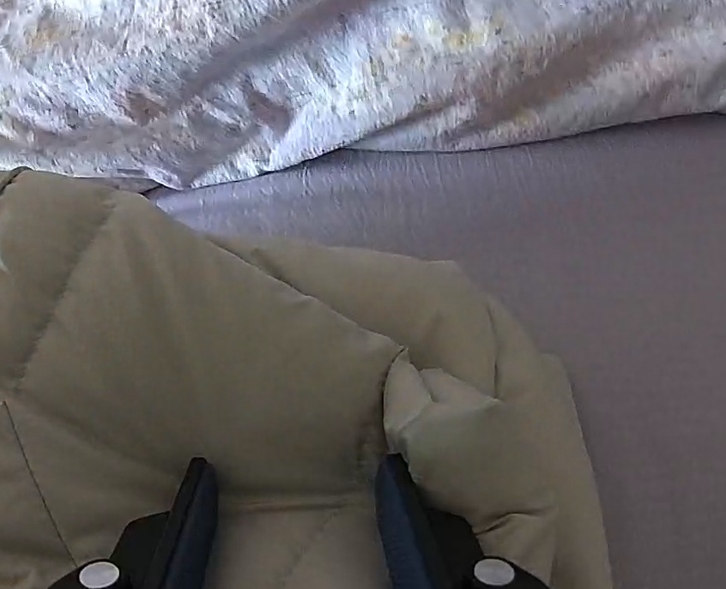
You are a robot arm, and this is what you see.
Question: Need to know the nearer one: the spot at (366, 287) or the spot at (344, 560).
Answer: The spot at (344, 560)

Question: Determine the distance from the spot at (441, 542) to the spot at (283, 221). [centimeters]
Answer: Approximately 18.3 cm

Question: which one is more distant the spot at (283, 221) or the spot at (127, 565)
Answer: The spot at (283, 221)

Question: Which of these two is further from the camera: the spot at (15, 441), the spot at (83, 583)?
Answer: The spot at (15, 441)

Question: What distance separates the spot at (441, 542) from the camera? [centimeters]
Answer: Approximately 8.6 cm

